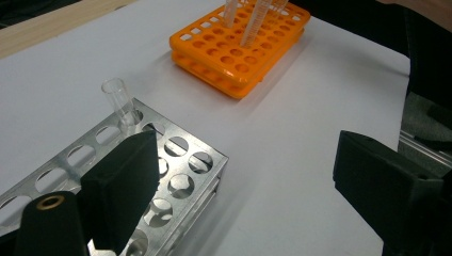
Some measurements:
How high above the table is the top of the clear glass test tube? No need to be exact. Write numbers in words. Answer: eleven centimetres
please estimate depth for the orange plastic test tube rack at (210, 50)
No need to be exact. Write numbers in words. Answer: thirty centimetres
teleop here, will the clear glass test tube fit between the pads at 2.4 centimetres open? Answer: yes
